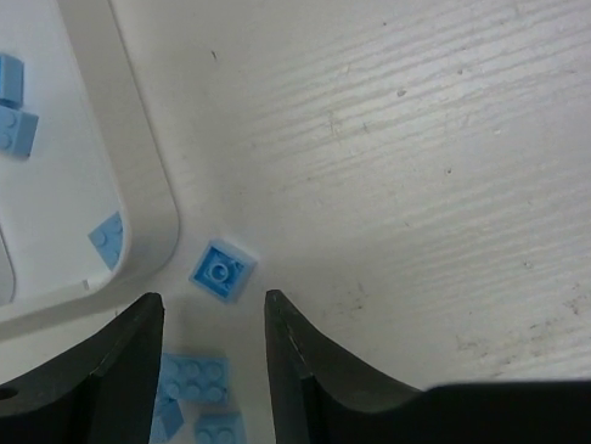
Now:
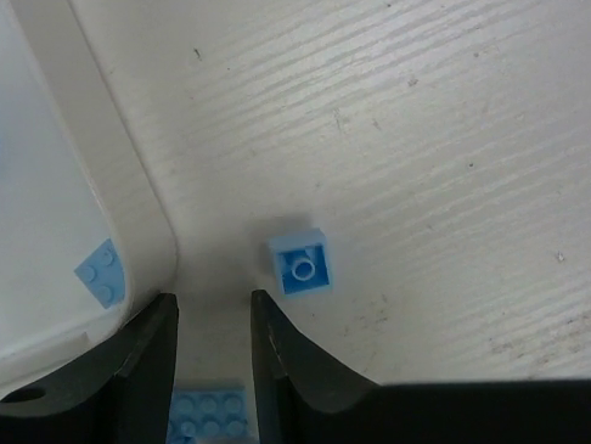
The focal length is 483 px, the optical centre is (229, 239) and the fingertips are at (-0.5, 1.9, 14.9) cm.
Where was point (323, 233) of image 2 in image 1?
[310, 223]
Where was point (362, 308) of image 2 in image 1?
[340, 295]
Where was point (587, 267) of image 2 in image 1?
[553, 275]
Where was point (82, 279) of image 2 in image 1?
[93, 242]
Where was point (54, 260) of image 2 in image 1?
[72, 226]
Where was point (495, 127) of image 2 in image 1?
[473, 138]
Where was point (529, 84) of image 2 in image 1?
[508, 102]
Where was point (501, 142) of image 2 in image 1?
[478, 153]
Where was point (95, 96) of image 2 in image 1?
[121, 85]
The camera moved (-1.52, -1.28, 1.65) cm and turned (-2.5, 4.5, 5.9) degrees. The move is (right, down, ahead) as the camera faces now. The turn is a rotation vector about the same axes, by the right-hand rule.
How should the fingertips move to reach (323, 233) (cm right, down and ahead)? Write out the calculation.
Same point in image 1: (310, 223)
Lens distortion: small
With the camera's turn undone = (310, 223) rotated by (2.5, -4.5, -5.9) degrees = (269, 196)
Parallax in x = 269 - 323 = -54 px
Pixels from centre = 269 - 229 = 40 px
Depth = (focal length * move right - pixels from centre * move ahead) / parallax = (483 * (-1.52) - 40 * 1.65) / (-54) = (-734.16 - 66) / (-54) = -800.16 / (-54) = 14.8 cm
Right of the camera = (x - centre x) * depth / focal length = (323 - 229) * 14.8 / 483 = 2.9 cm
Down from the camera = (y - centre y) * depth / focal length = (233 - 239) * 14.8 / 483 = -0.2 cm
From the fingertips = (right, down, depth) - fingertips = (2.9, -0.2, 14.8) - (-0.5, 1.9, 14.9) = (3.4, -2.1, -0.1) cm
Would closing now pinch that exact spot? no
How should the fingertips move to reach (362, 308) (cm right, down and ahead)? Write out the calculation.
Same point in image 1: (340, 295)
Lens distortion: small
With the camera's turn undone = (340, 295) rotated by (2.5, -4.5, -5.9) degrees = (304, 264)
Parallax in x = 304 - 362 = -58 px
Pixels from centre = 304 - 229 = 75 px
Depth = (focal length * move right - pixels from centre * move ahead) / parallax = (483 * (-1.52) - 75 * 1.65) / (-58) = (-734.16 - 123.75) / (-58) = -857.91 / (-58) = 14.8 cm
Right of the camera = (x - centre x) * depth / focal length = (362 - 229) * 14.8 / 483 = 4.1 cm
Down from the camera = (y - centre y) * depth / focal length = (308 - 239) * 14.8 / 483 = 2.1 cm
From the fingertips = (right, down, depth) - fingertips = (4.1, 2.1, 14.8) - (-0.5, 1.9, 14.9) = (4.6, 0.2, -0.1) cm
Would closing now pinch that exact spot? maybe
